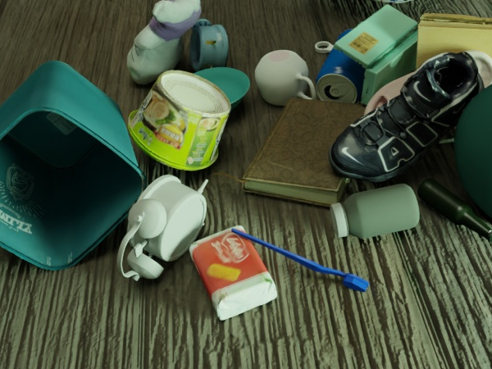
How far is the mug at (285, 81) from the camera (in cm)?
125.5
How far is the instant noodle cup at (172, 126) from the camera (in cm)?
112.8
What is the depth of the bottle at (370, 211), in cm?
98.7
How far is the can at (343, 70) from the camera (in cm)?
126.5
